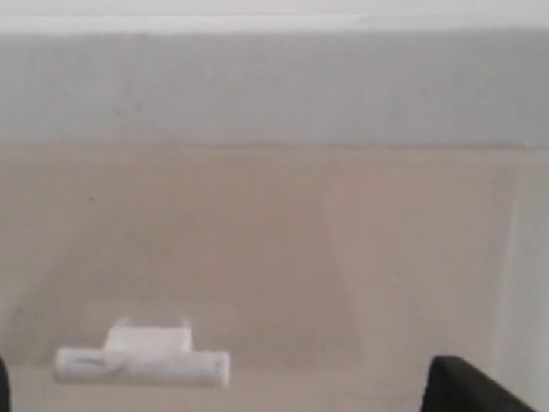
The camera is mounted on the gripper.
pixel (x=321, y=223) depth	13.4 cm
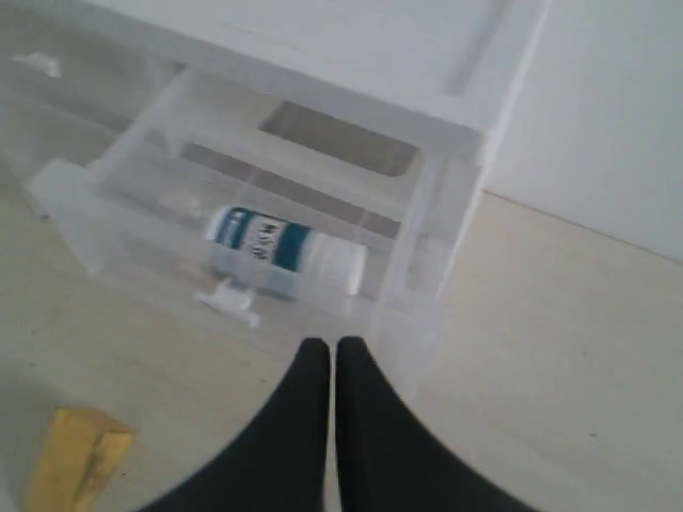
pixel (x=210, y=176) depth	33.2 cm
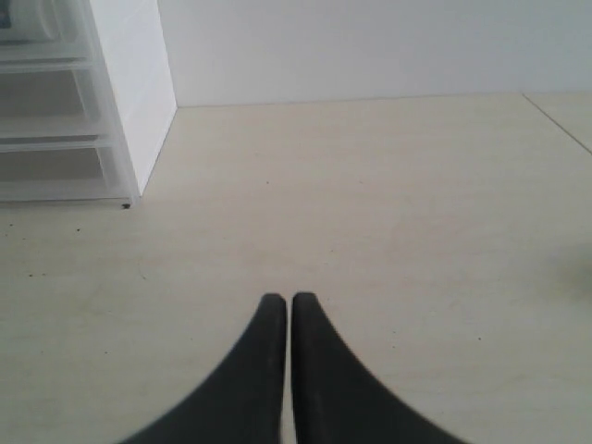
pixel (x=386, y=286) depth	36.6 cm
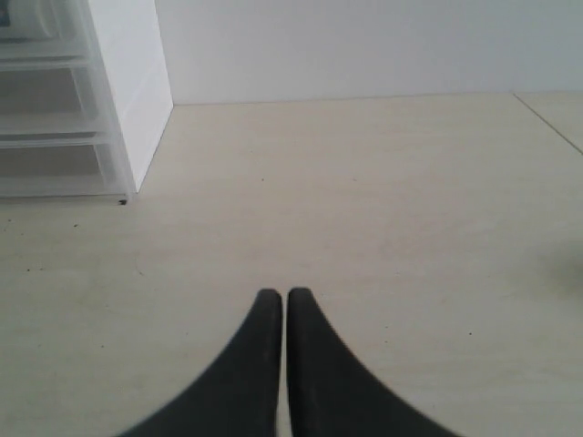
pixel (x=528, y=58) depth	64.4 cm
